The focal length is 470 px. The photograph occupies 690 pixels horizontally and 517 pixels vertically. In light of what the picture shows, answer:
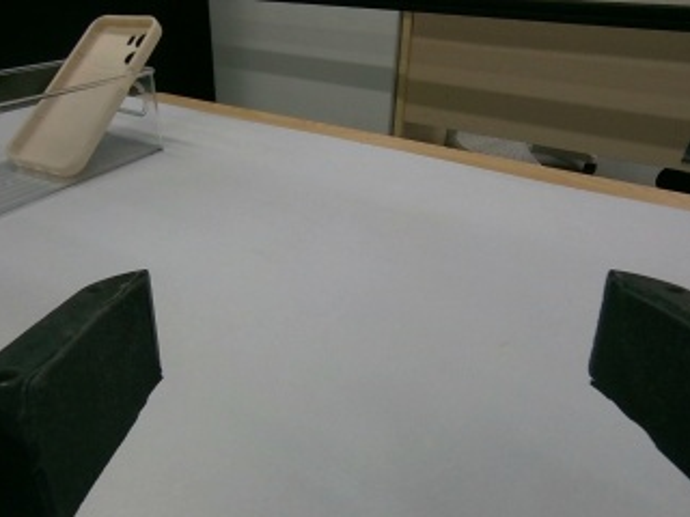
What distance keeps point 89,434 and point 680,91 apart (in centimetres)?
147.7

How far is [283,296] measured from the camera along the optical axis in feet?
0.859

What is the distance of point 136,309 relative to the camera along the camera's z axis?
83 millimetres

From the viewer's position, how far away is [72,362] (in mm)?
65

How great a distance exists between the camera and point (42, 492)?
0.059m

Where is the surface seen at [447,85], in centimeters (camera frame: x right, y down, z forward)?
(31.2, -53.2, 144.1)

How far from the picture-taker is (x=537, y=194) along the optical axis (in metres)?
0.383

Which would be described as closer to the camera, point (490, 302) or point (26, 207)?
point (490, 302)

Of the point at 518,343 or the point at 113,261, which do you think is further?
the point at 113,261

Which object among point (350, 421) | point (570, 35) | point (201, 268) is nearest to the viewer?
point (350, 421)

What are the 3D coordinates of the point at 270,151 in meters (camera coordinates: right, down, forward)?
(-0.072, -0.102, 0.448)

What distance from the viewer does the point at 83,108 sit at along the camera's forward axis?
15.71 inches

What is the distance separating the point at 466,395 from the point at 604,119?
4.398ft

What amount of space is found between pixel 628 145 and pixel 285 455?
142.8cm

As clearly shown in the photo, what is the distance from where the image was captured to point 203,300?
0.257 meters

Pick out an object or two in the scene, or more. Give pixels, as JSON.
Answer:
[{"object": "beige phone case", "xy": [85, 93]}]

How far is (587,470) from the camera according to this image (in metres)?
0.179

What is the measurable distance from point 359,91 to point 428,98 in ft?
0.753
